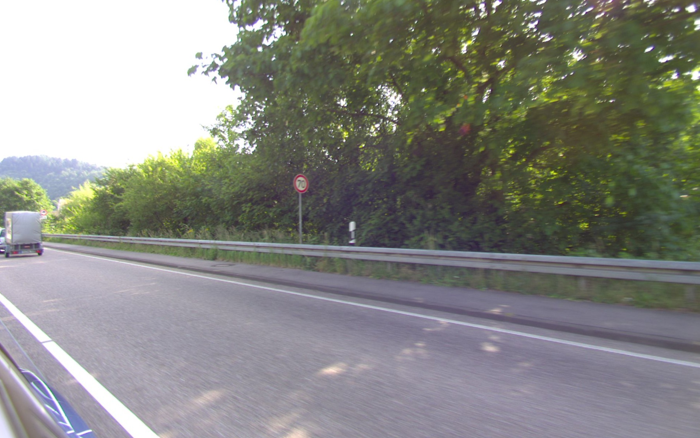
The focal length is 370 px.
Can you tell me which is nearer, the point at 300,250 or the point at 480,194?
the point at 480,194

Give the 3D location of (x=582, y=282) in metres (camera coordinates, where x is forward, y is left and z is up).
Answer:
(6.28, -3.95, -1.05)

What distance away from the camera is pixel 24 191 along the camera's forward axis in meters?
70.2

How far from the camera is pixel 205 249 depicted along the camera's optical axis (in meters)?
14.6

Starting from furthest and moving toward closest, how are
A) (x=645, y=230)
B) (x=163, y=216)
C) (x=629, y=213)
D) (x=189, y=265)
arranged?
(x=163, y=216) → (x=189, y=265) → (x=629, y=213) → (x=645, y=230)

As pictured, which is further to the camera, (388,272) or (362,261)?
(362,261)

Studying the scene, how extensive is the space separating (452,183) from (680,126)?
4.74 m

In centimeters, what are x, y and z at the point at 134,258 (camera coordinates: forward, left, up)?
(1590, 942, -167)

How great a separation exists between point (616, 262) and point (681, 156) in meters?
4.60

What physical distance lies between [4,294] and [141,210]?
12810 mm

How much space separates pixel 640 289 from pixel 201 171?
767 inches

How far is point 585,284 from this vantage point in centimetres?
622

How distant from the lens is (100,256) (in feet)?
58.6

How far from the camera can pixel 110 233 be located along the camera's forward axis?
24.5 m

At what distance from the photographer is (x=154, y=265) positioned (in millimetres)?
13393

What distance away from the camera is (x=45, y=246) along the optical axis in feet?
57.1

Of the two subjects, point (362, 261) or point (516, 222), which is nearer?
point (516, 222)

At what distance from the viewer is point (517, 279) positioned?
7.05m

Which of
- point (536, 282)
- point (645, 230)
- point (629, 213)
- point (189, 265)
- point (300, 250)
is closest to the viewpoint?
point (536, 282)

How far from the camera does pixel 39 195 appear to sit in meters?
71.1

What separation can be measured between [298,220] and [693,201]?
1213 cm

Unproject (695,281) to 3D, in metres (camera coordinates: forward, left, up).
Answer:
(5.45, -5.08, -0.90)

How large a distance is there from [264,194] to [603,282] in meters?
11.5
